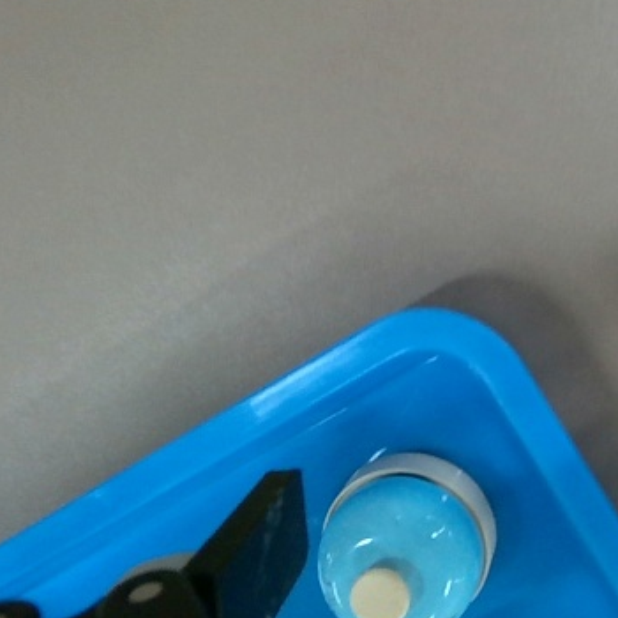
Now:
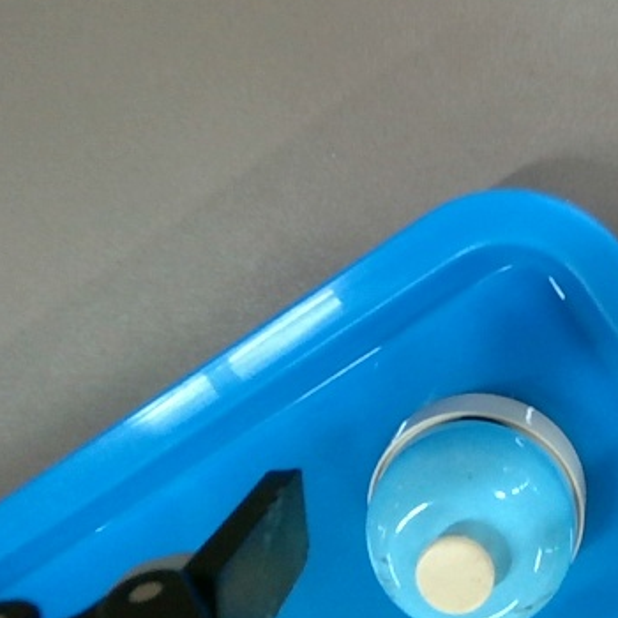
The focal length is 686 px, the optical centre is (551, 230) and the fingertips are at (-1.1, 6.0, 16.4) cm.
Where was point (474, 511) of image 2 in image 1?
[399, 549]
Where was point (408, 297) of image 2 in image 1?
[359, 381]
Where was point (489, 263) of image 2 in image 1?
[424, 356]
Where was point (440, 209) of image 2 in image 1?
[383, 320]
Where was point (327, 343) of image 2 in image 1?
[296, 413]
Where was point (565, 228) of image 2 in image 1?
[476, 341]
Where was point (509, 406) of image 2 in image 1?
[437, 466]
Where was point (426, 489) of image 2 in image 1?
[365, 529]
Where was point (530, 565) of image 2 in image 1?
[441, 593]
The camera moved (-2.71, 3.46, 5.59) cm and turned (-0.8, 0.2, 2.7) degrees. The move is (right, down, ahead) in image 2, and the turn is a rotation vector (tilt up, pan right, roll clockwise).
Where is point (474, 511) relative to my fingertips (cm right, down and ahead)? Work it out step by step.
Match in image 1: (399, 549)
Lens distortion: small
Corrected for the turn = (399, 549) rotated by (0.8, -0.2, -2.7) degrees = (412, 544)
Disparity in x = 412 - 474 = -62 px
Pixels from centre = 412 - 551 = -139 px
Depth = (focal length · move right - pixels from centre · move ahead) / disparity = (686 · (-2.71) - (-139) · 5.59) / (-62) = (-1859.06 - (-777.01)) / (-62) = -1082.05 / (-62) = 17.5 cm
Right of the camera = (x - centre x) · depth / focal length = (474 - 551) · 17.5 / 686 = -2.0 cm
Down from the camera = (y - centre y) · depth / focal length = (511 - 230) · 17.5 / 686 = 7.2 cm
From the fingertips = (right, down, depth) - fingertips = (-2.0, 7.2, 17.5) - (-1.1, 6.0, 16.4) = (-0.9, 1.2, 1.1) cm
Between the fingers? maybe
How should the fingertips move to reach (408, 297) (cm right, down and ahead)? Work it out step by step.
Match in image 1: (359, 381)
Lens distortion: small
Corrected for the turn = (359, 381) rotated by (0.8, -0.2, -2.7) degrees = (364, 380)
Disparity in y = 380 - 297 = 83 px
Pixels from centre = 380 - 230 = 150 px
Depth = (focal length · move down - pixels from centre · move ahead) / disparity = (686 · 3.46 - 150 · 5.59) / 83 = (2373.56 - 838.5) / 83 = 1535.06 / 83 = 18.5 cm
Right of the camera = (x - centre x) · depth / focal length = (408 - 551) · 18.5 / 686 = -3.9 cm
Down from the camera = (y - centre y) · depth / focal length = (297 - 230) · 18.5 / 686 = 1.8 cm
From the fingertips = (right, down, depth) - fingertips = (-3.9, 1.8, 18.5) - (-1.1, 6.0, 16.4) = (-2.8, -4.2, 2.1) cm
Between the fingers? no
